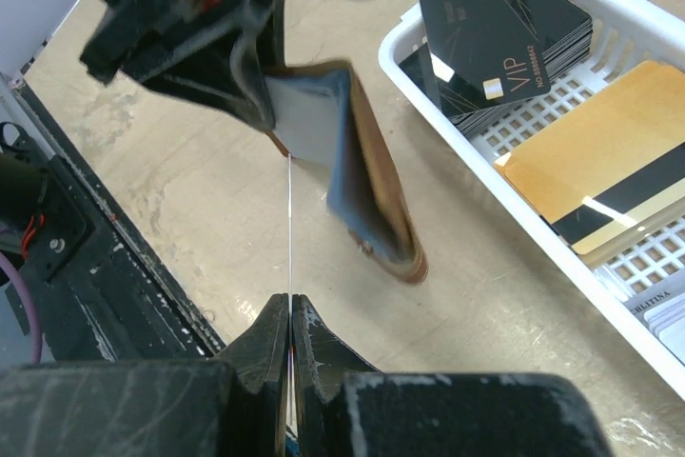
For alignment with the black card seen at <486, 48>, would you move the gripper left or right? right
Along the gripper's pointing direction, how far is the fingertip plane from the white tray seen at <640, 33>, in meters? approx. 0.120 m
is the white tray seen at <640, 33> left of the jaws no
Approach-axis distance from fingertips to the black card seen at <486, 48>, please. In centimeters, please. approx. 14.7 cm
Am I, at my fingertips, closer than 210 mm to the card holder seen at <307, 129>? yes
